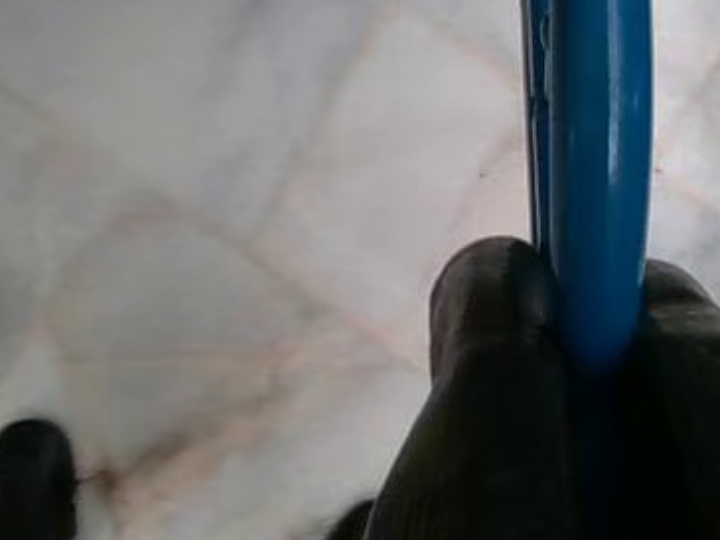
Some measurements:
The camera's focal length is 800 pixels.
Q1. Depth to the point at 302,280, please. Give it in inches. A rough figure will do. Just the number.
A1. 26

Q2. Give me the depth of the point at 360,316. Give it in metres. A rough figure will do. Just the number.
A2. 0.66

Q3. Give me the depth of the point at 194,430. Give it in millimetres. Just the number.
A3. 656

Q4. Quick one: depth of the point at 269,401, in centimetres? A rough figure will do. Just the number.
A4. 65

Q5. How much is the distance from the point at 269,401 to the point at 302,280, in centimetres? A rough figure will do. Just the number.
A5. 10

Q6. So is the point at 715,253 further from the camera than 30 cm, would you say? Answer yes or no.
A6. yes

